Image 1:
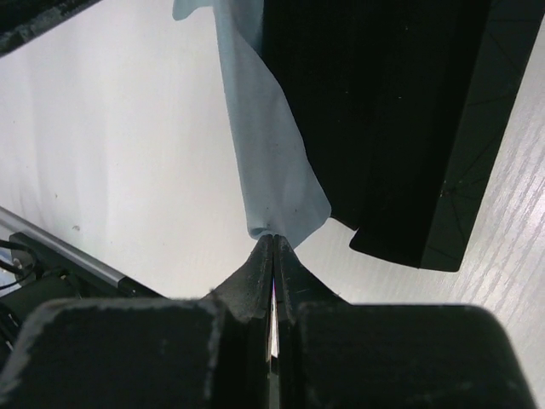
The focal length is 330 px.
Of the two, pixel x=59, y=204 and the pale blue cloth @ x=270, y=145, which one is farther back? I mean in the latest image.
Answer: Pixel x=59, y=204 is deeper.
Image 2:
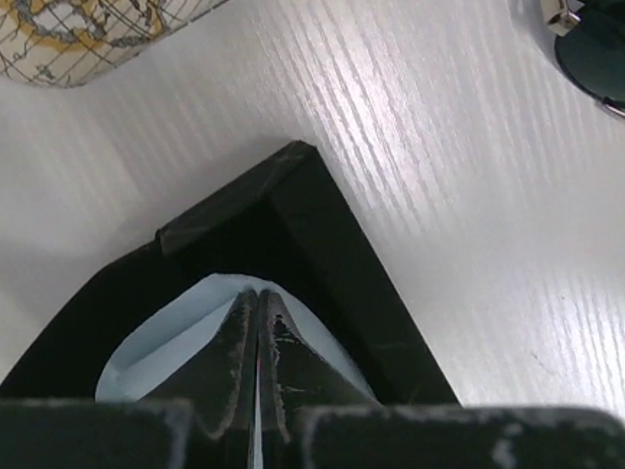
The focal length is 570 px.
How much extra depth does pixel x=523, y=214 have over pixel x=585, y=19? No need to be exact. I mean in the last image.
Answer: I'd say 3 cm.
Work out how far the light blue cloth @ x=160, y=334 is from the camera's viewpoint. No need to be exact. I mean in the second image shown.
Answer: Estimated at 16 cm.
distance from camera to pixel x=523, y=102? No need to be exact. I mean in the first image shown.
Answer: 15 cm.
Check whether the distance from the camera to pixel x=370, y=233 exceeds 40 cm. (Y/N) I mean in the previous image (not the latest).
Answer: N
